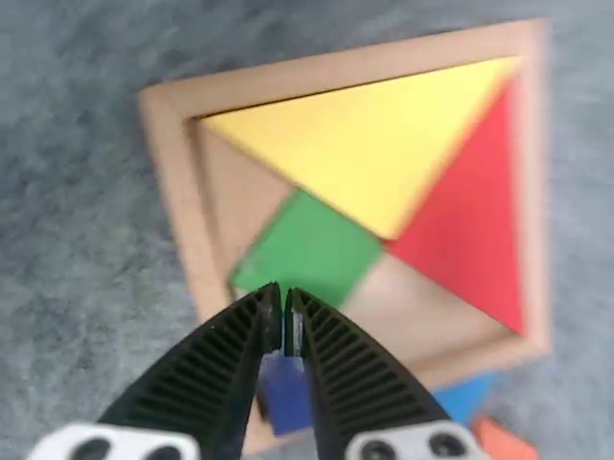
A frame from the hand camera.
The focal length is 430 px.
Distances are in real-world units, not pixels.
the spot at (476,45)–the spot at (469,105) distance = 2 cm
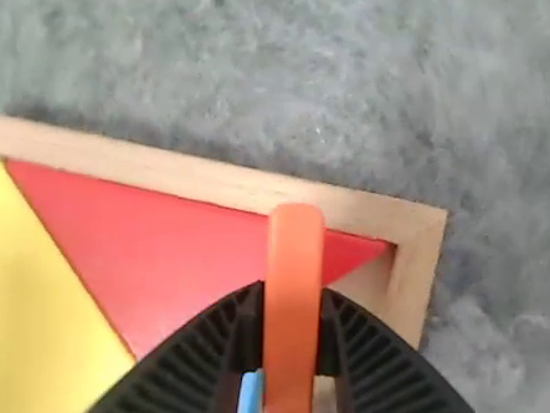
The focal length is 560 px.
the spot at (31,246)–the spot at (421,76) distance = 11 cm
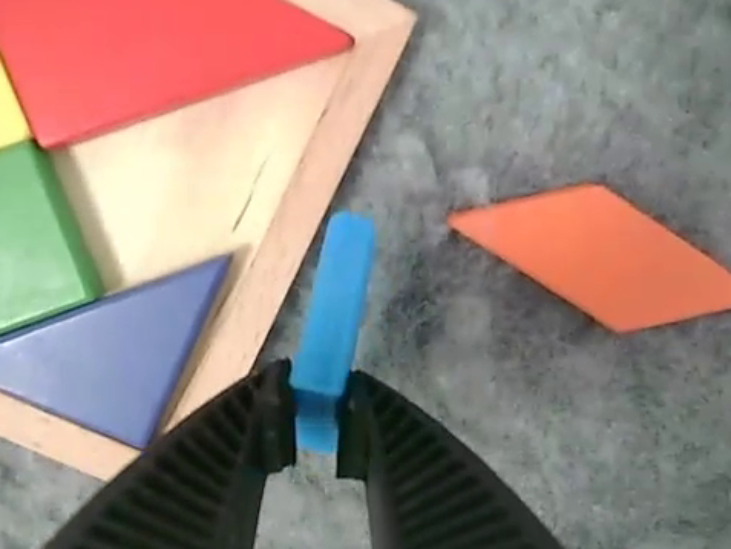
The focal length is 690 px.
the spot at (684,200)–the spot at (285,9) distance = 10 cm
